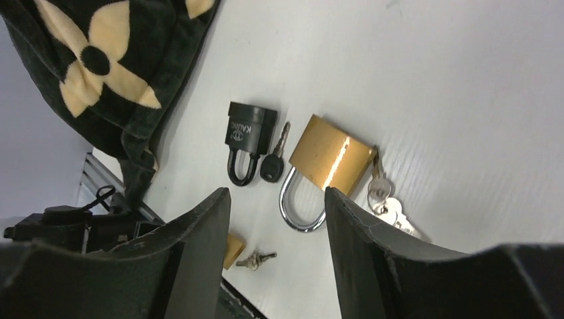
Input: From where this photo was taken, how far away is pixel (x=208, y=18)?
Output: 38.2 centimetres
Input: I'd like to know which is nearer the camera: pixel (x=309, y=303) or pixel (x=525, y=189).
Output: Pixel (x=525, y=189)
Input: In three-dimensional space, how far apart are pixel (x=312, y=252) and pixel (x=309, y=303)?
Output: 4.5 centimetres
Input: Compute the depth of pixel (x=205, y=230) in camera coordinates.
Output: 9.9 centimetres
